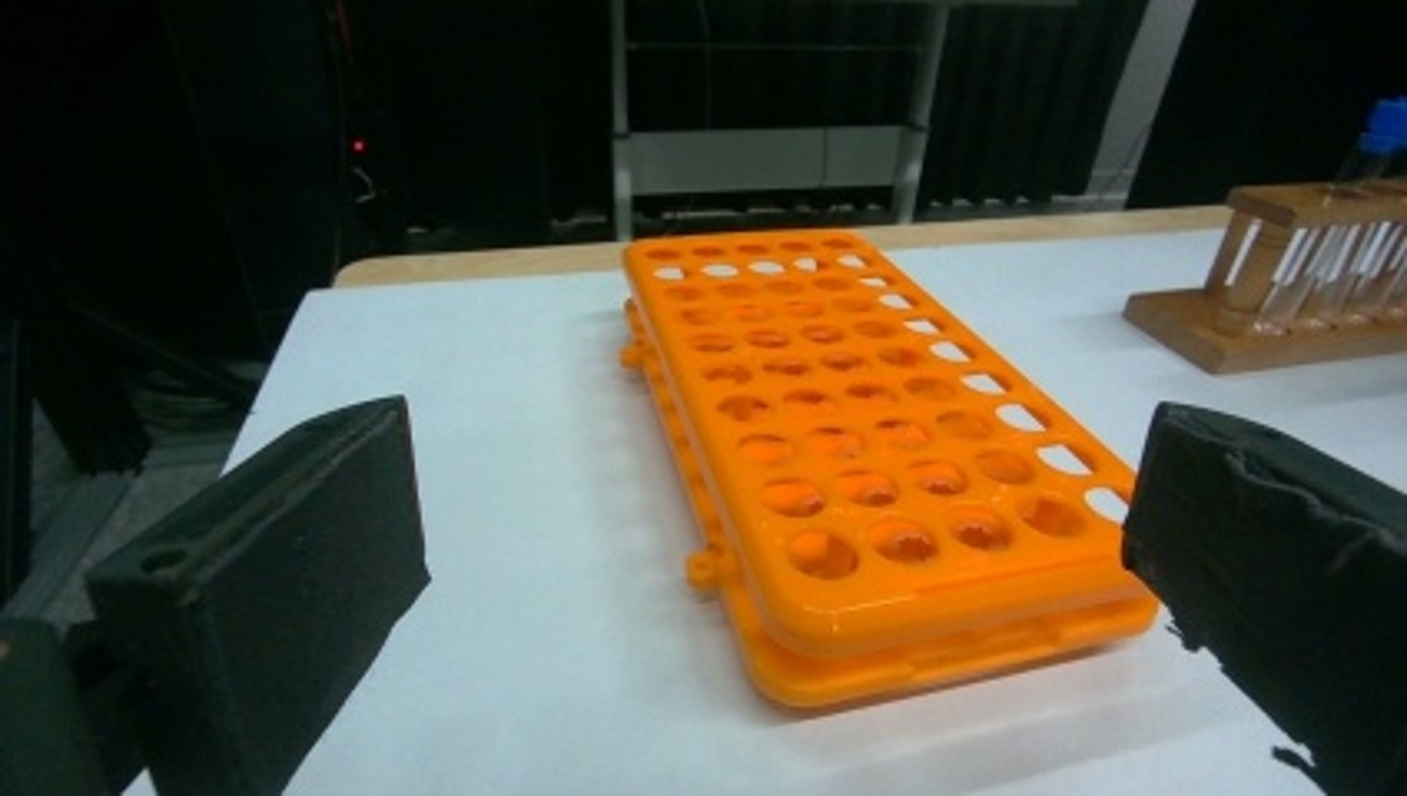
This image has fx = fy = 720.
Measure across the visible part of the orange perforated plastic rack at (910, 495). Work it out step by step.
True size ≈ 12.7 cm
Edges: (687, 491), (1043, 397)
Apparent size = √((1043 − 687)² + (491 − 397)²) = 368 px
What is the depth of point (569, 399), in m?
0.326
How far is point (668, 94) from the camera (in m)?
1.957
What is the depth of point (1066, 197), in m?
2.592
